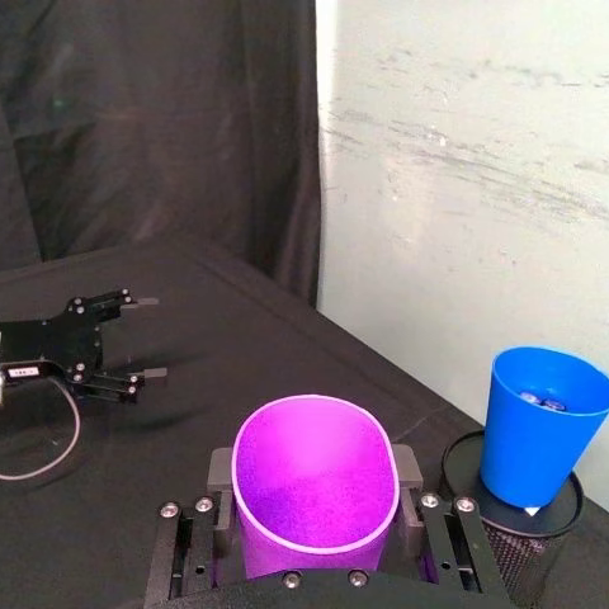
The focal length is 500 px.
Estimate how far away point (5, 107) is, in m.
0.689
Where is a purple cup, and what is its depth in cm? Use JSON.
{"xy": [315, 475], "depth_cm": 17.2}
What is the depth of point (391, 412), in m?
0.504
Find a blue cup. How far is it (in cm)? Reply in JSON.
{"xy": [537, 419], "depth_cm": 25.7}
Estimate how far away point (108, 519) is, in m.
0.396
